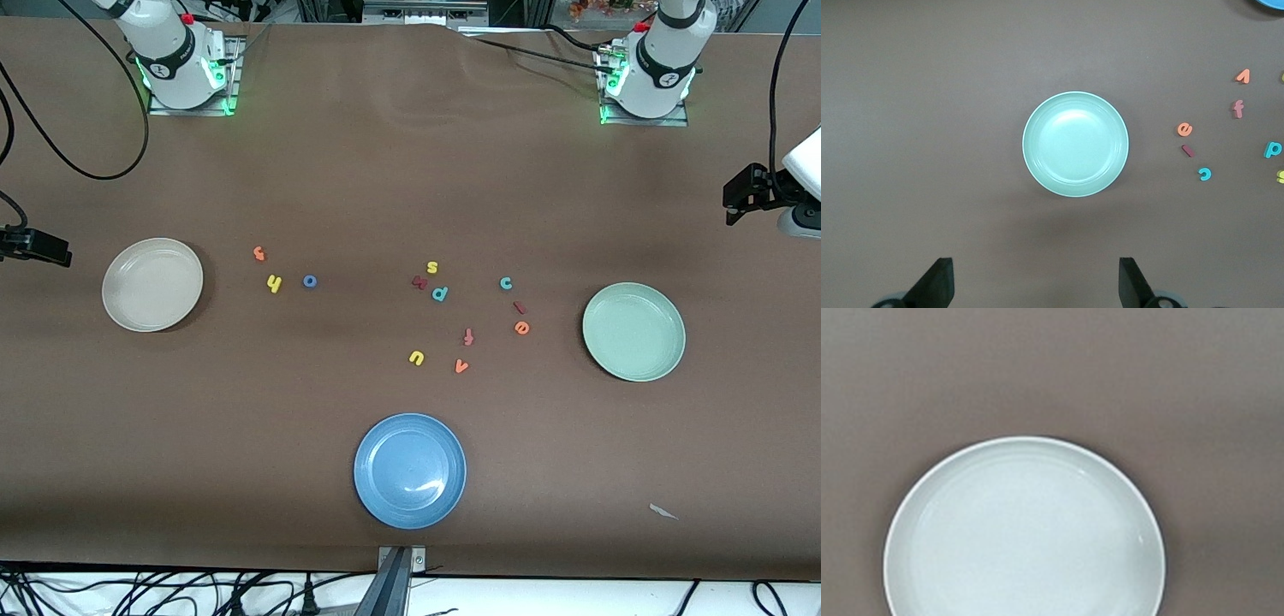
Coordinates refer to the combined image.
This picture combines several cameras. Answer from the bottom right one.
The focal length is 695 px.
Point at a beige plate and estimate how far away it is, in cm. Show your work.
Position in the image: (1023, 566)
Endpoints: (882, 568), (1165, 568)
Span in the image = 1165 - 882 = 283 px
Real span ≈ 19.9 cm
Distance = focal length * real span / span in the image = 695 * 19.9 / 283 = 48.9 cm
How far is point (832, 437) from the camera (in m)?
0.486
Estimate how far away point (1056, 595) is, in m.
0.513
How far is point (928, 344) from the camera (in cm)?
46.8
